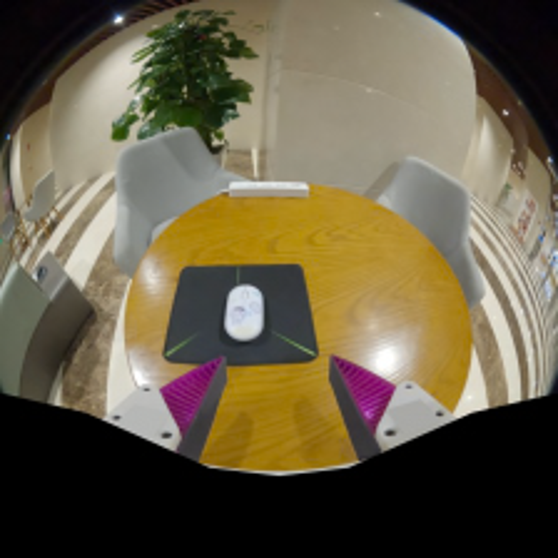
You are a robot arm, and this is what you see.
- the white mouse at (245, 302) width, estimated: 6 centimetres
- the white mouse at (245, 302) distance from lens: 35 centimetres
